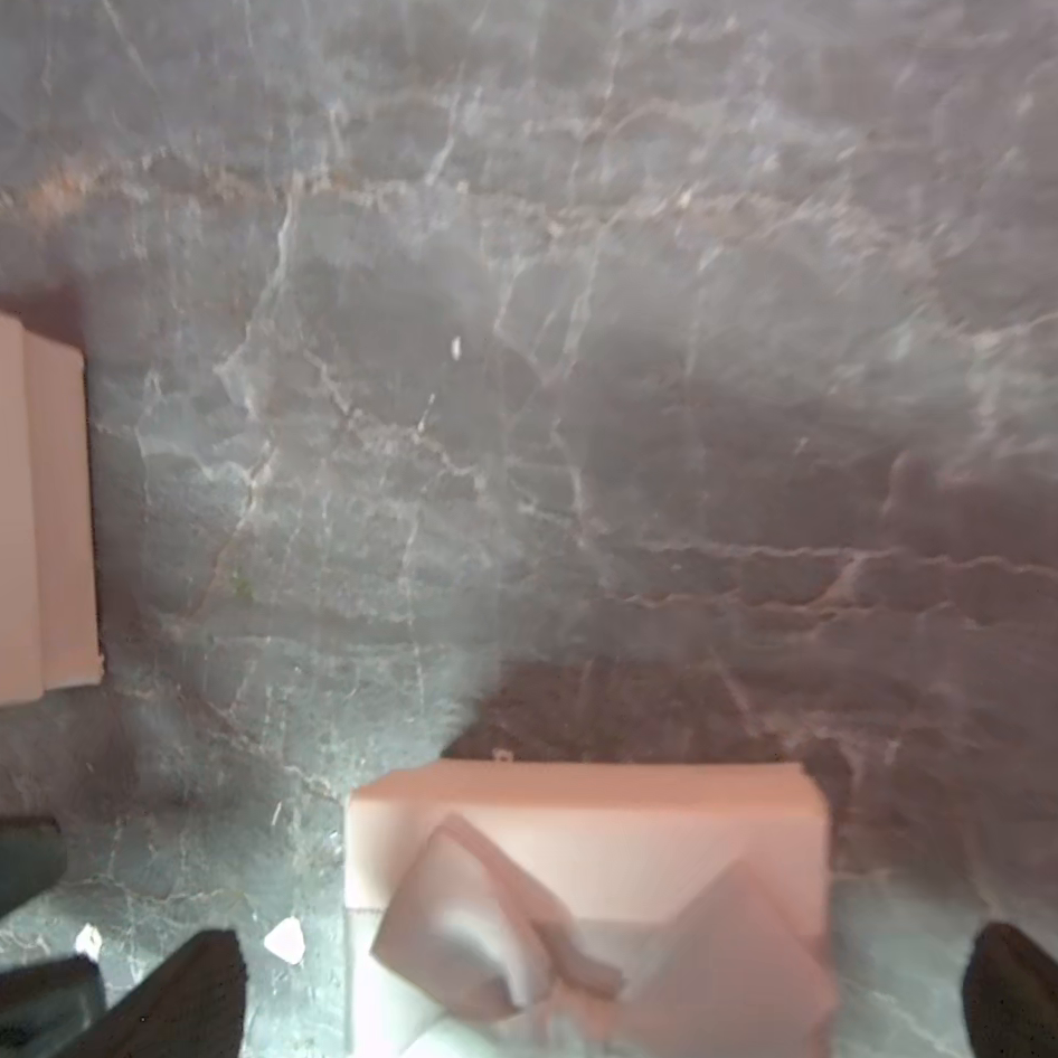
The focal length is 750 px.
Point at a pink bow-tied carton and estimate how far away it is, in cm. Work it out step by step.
Location: (616, 898)
Edges: (350, 998), (834, 998)
Size in the image = 834 − 350 = 484 px
Physical size ≈ 7.0 cm
Depth = focal length × physical size / size in the image = 750 × 7.0 / 484 = 10.8 cm
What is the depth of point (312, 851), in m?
0.158
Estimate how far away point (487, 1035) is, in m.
0.105
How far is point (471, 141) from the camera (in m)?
0.159
